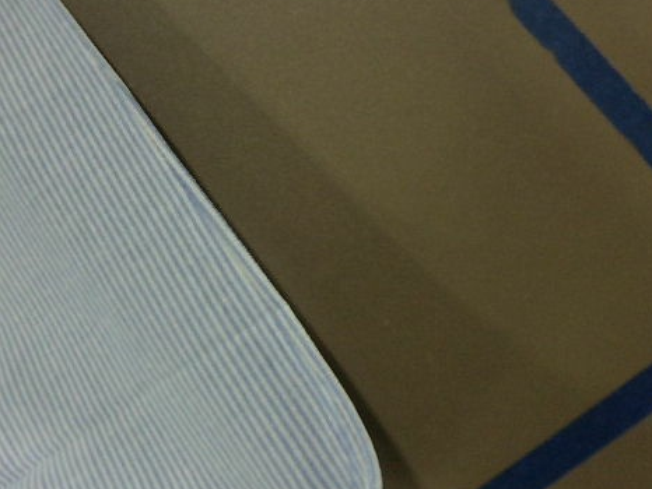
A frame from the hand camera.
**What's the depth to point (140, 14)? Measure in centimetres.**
Approx. 19.5 cm

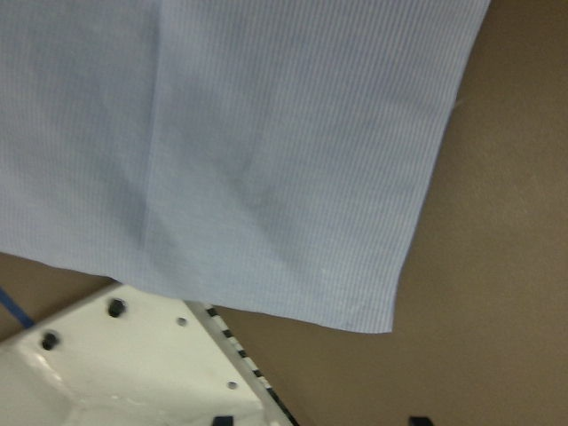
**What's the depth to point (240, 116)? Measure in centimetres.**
Approx. 19.3 cm

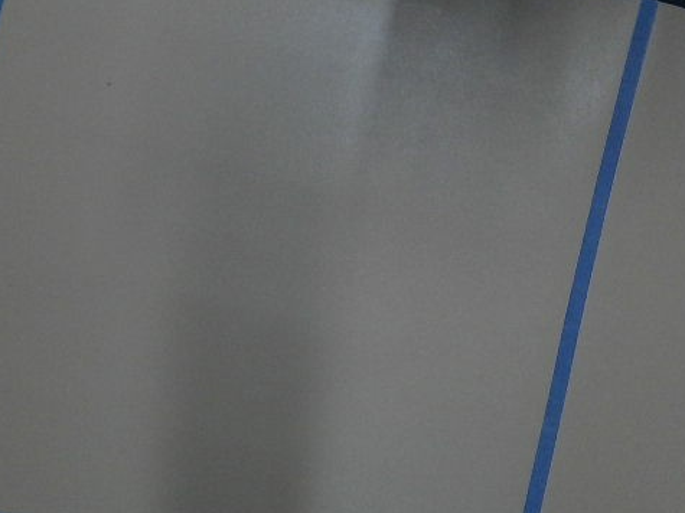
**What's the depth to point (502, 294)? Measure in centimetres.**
Approx. 40.8 cm

